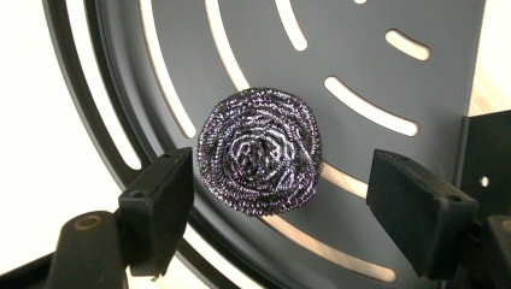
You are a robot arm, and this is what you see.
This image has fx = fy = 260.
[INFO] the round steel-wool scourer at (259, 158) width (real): 5.5 centimetres.
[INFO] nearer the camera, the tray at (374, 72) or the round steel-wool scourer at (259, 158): The round steel-wool scourer.
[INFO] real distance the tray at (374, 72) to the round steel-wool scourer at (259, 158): 8.4 centimetres.
